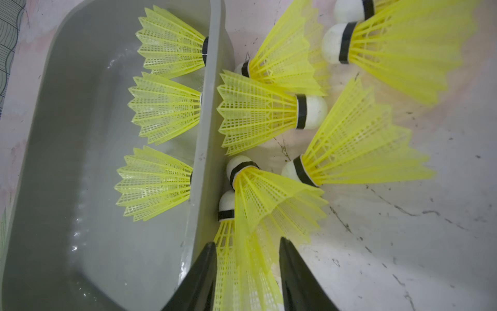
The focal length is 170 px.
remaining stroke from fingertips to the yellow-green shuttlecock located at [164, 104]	0.088 m
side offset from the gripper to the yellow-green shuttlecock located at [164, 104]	left 0.071 m
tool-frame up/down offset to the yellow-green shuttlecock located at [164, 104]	up 0.055 m
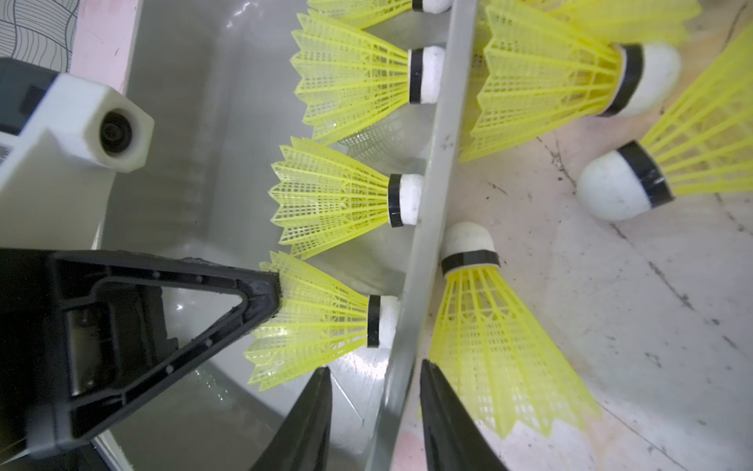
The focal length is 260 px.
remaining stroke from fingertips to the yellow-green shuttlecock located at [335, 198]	0.061 m
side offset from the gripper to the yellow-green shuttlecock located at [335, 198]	left 0.019 m
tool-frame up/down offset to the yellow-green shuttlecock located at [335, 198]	up 0.042 m
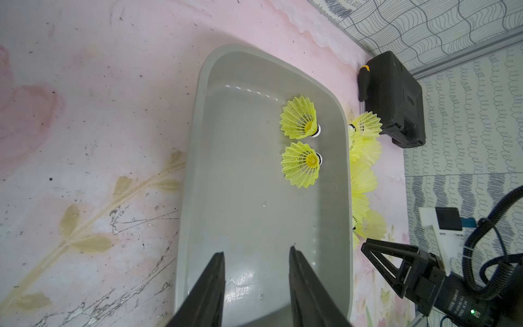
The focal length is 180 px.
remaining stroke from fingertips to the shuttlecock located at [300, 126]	0.230 m
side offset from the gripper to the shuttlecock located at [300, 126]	right 0.071 m
